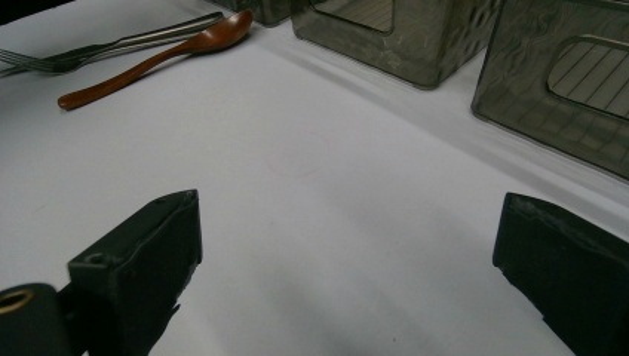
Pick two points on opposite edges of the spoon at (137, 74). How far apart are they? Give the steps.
True span ≈ 17.8 cm
Opposite edges: (65, 109), (251, 20)
Span in pixels = sqrt((251 - 65)^2 + (109 - 20)^2) = 206 px
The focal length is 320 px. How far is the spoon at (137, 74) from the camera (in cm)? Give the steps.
Depth = focal length * true span / span in pixels = 320 * 17.8 / 206 = 27.7 cm
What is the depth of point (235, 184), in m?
0.193
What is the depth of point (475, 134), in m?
0.192
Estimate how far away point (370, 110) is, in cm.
21.9
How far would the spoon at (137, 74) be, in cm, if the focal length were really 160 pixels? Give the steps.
Depth = focal length * true span / span in pixels = 160 * 17.8 / 206 = 13.8 cm
